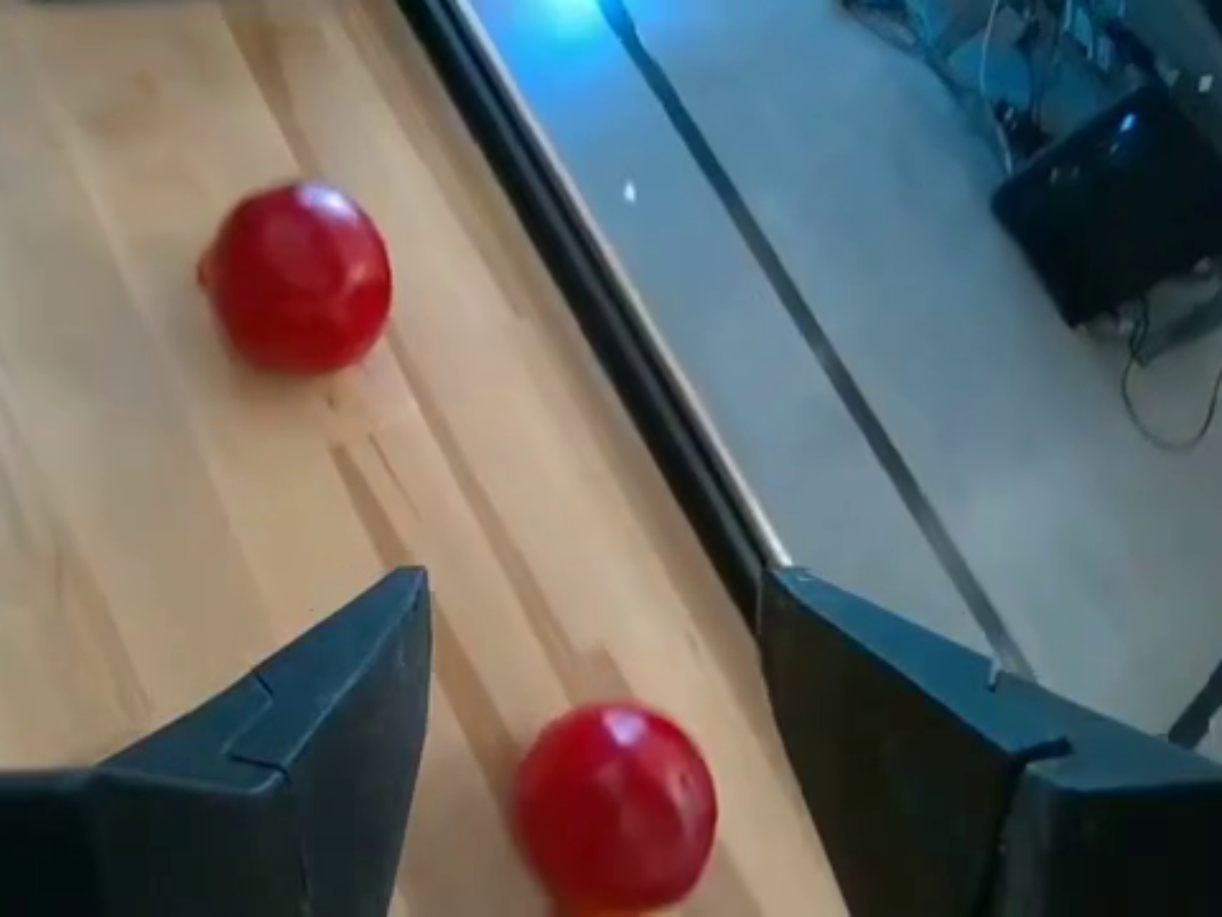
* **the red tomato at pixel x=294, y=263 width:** 6.4 centimetres.
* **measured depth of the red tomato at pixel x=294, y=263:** 28.0 centimetres.
